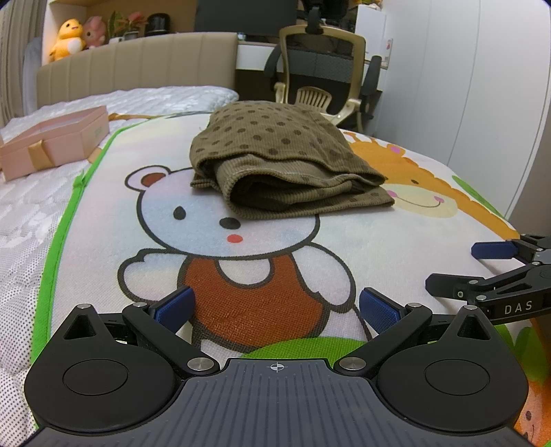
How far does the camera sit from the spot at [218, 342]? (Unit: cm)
~13.6 centimetres
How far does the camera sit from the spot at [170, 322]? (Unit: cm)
~10.7 centimetres
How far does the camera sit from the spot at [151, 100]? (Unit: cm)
~80.8 centimetres
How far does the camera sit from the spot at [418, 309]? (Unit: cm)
~8.9 centimetres
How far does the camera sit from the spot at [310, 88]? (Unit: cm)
~118.7 centimetres
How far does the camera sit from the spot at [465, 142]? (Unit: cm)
~77.0 centimetres
